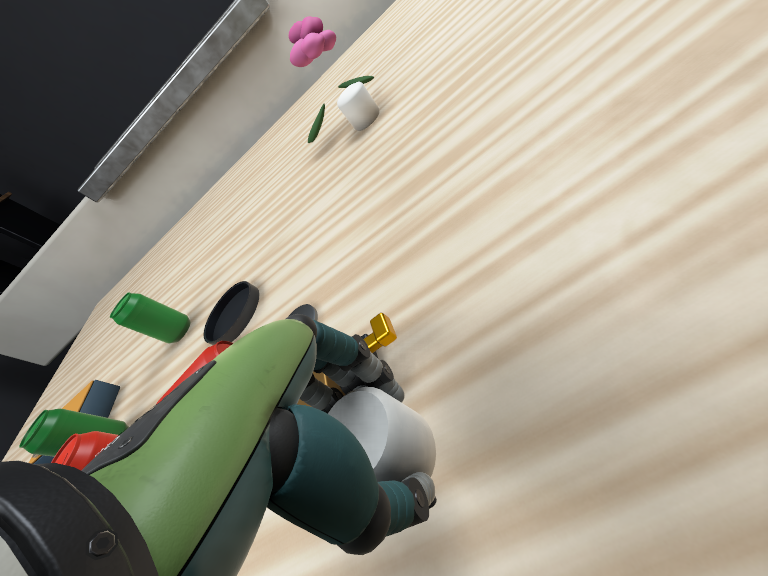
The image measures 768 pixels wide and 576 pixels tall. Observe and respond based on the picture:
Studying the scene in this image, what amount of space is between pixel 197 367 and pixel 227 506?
0.38m

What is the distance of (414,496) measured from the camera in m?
0.13

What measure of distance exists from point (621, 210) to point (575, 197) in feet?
0.13

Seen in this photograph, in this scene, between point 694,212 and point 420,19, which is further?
point 420,19

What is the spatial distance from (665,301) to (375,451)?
0.20 metres

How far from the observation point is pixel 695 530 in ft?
0.47

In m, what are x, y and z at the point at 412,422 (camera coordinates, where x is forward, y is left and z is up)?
(0.166, -0.015, -0.072)

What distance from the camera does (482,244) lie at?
0.30 metres

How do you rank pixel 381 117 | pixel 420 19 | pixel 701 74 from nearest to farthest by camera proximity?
pixel 701 74, pixel 381 117, pixel 420 19

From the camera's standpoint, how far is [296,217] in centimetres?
61.9

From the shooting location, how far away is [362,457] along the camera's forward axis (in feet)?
0.33

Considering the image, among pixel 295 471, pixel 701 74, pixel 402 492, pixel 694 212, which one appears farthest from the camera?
pixel 701 74

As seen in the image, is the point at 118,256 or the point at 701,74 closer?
the point at 701,74

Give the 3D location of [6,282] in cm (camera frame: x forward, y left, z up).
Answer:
(212.1, 257.3, 3.7)

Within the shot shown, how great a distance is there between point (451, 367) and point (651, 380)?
126 mm

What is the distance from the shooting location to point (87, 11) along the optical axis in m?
1.82

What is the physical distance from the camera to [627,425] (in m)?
0.17

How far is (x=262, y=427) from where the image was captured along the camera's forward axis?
8.2 centimetres

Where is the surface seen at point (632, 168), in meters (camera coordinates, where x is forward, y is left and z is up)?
(0.254, -0.203, 0.097)

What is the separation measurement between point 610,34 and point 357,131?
1.470 ft

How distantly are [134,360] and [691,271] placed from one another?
0.98m

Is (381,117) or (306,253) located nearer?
(306,253)

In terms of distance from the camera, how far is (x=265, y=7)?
1.12 m
